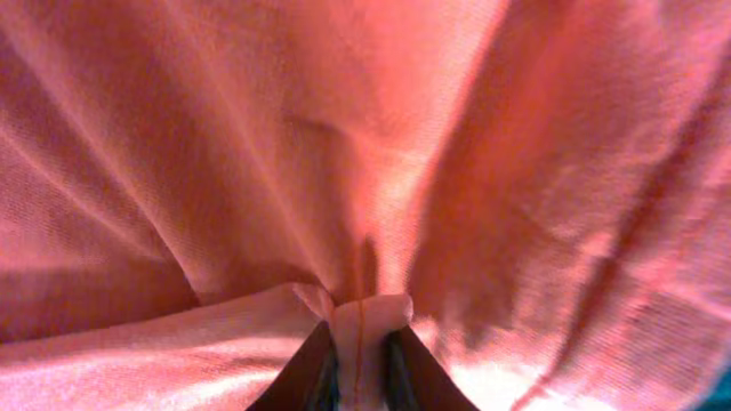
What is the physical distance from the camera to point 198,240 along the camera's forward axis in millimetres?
104

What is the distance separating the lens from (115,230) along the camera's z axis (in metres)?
0.104

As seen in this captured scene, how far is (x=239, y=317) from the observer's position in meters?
0.105

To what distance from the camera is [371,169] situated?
0.323 feet

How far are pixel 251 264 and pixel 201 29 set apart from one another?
63mm

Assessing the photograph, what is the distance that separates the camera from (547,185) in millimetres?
103

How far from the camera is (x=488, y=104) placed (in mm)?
98

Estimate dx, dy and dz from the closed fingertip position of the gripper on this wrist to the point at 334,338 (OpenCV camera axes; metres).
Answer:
(-0.006, -0.005, -0.012)

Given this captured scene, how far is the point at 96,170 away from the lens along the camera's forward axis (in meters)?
0.097

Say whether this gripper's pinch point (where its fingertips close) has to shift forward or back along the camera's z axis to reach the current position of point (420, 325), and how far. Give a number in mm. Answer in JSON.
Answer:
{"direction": "forward", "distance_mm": 18}

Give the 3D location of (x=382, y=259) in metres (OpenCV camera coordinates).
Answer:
(0.006, 0.015, 0.103)

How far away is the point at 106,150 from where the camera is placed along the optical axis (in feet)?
0.312

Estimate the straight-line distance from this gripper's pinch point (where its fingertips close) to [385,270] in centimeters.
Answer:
2.0

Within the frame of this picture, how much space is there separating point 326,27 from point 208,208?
57mm

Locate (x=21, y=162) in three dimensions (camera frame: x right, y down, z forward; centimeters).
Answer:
(-8.8, -1.1, 9.5)

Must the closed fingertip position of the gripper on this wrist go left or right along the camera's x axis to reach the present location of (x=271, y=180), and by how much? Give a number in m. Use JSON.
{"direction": "left", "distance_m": 0.024}

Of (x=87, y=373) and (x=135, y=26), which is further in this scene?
(x=87, y=373)

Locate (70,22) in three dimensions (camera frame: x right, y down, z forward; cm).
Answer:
(-7.0, -4.4, 8.8)

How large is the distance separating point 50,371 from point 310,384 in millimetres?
99

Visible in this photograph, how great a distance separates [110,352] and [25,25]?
0.290 ft

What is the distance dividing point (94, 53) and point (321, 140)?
0.060 meters

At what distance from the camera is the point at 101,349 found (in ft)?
0.354
